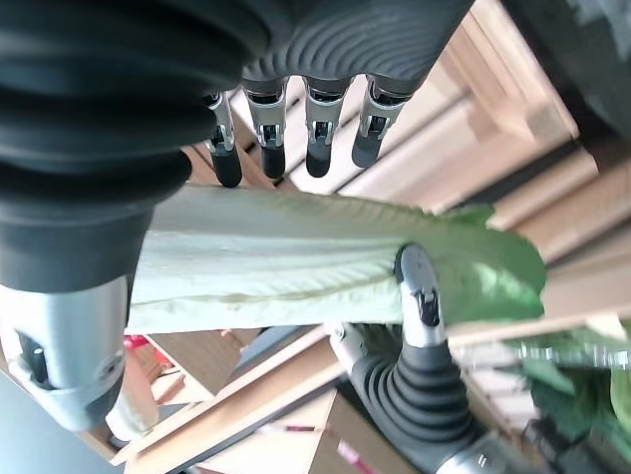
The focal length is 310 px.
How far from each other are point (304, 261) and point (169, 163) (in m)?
0.095

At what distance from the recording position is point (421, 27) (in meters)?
0.077

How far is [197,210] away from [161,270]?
0.094 feet

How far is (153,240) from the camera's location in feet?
0.387

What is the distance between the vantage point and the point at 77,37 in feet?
0.127

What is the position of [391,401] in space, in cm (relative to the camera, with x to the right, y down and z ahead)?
(4.1, 9.0, 17.3)

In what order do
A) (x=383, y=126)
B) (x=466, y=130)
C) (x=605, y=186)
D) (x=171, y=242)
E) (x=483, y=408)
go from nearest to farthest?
(x=171, y=242), (x=383, y=126), (x=605, y=186), (x=466, y=130), (x=483, y=408)

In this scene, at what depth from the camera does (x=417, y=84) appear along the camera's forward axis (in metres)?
0.119

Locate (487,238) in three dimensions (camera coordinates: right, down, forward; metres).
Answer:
(0.108, 0.002, 0.208)

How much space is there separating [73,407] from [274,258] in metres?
0.090

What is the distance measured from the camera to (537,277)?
21.4 centimetres

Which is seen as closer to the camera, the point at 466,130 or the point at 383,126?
the point at 383,126

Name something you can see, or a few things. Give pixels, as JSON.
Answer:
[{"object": "leaf", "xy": [295, 257]}]

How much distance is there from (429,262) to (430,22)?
112mm

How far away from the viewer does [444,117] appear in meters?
0.473

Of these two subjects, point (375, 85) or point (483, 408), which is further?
point (483, 408)

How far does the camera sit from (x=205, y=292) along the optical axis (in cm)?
13.3

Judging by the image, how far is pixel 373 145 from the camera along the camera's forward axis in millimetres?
169
